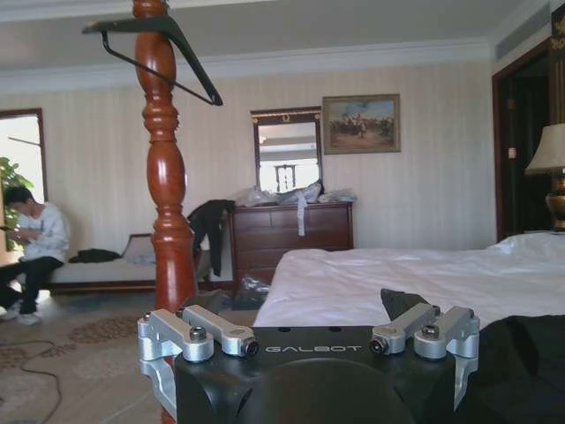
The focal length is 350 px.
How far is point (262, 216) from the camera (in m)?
3.303
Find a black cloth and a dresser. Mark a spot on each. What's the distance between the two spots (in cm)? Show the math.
Black cloth: pixel (38, 269), depth ≈ 301.4 cm
Dresser: pixel (263, 234), depth ≈ 330.6 cm
Offset in the image plane ≈ 197.6 cm
Depth offset = 330.6 − 301.4 = 29.2 cm
Straight-line distance = √(offset in the image plane² + depth offset²) = √(197.6² + 29.2²) = 199.7 cm
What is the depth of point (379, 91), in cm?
367.9
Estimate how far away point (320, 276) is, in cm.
124.8
